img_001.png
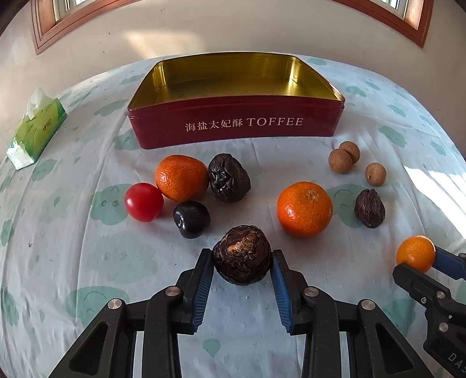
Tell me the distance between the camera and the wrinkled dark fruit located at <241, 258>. Approximately 0.103 m.
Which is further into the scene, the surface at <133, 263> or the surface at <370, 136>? The surface at <370, 136> is the farther one.
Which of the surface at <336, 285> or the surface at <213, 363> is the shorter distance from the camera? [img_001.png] The surface at <213, 363> is closer.
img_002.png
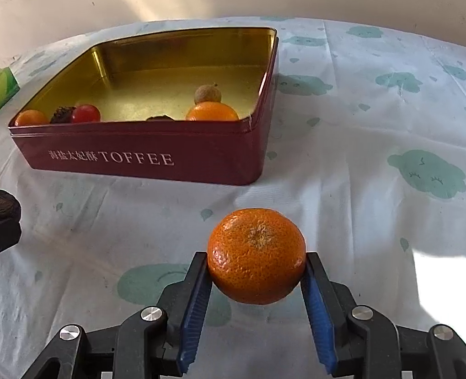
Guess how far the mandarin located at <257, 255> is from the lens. Maybe 0.100 m.
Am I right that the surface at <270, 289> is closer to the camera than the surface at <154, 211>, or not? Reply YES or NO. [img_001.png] YES
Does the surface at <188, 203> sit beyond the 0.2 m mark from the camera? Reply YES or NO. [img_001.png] NO
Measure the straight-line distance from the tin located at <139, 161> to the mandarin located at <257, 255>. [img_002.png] ~0.123 m
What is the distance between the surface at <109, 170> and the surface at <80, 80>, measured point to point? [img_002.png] Close to 0.174 m.
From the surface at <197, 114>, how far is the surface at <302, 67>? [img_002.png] Around 0.165 m.
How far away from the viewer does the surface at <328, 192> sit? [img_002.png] The surface at <328, 192> sits about 0.174 m away.
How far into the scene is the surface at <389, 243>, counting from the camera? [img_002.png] About 0.145 m.
